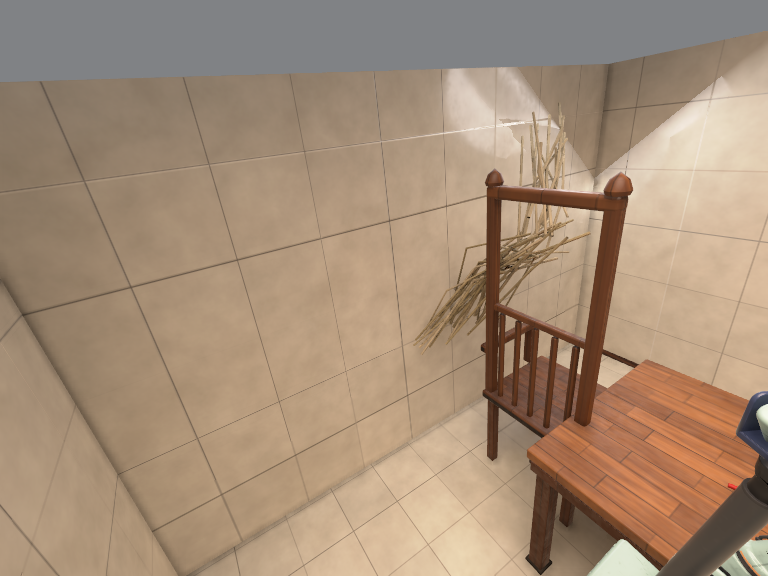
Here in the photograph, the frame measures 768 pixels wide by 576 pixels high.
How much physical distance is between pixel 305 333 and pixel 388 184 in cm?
88.7

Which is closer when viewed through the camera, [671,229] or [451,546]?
[451,546]

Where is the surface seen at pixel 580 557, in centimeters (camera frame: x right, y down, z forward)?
(98.2, 134.7, 175.9)

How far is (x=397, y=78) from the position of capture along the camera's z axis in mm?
1688

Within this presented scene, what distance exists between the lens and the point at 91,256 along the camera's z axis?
127.6cm

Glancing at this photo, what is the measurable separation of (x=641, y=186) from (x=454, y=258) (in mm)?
1530

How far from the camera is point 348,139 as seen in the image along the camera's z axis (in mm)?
1649

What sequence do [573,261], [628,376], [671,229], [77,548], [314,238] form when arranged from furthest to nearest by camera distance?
[573,261] > [671,229] > [628,376] > [314,238] > [77,548]

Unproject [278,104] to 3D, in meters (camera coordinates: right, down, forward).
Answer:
(-0.435, -0.757, 1.451)

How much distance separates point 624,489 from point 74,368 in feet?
6.963

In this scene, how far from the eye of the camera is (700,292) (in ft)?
7.937

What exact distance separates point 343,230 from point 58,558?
1.480m

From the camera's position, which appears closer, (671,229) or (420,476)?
(420,476)

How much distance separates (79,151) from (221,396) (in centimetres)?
113.0

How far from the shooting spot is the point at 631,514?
1.221 m

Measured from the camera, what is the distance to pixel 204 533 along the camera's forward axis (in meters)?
1.864

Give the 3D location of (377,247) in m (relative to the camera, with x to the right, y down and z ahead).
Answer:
(-0.035, -0.220, 1.909)

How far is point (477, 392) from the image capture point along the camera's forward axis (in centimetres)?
280.4

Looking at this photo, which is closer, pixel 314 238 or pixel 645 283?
pixel 314 238

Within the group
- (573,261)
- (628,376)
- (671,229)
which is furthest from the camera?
(573,261)

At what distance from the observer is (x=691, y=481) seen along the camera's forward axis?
130.2 cm

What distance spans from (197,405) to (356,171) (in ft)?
4.395

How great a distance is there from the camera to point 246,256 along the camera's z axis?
1562 mm
